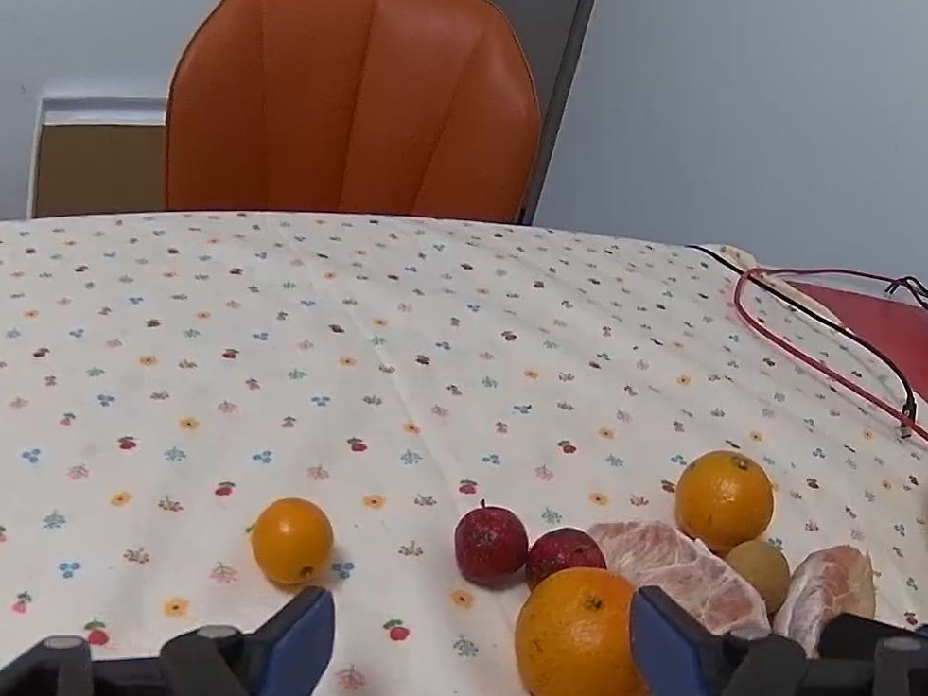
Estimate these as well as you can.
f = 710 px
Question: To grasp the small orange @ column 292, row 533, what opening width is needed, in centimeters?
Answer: The real width of the small orange @ column 292, row 533 is roughly 2.5cm.

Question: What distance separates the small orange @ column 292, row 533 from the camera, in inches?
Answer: The depth of the small orange @ column 292, row 533 is 7.9in.

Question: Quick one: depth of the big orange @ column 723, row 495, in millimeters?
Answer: The z-distance from the camera to the big orange @ column 723, row 495 is 255mm.

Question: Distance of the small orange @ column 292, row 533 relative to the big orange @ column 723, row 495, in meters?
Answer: The direct distance between the big orange @ column 723, row 495 and the small orange @ column 292, row 533 works out to 0.156m.

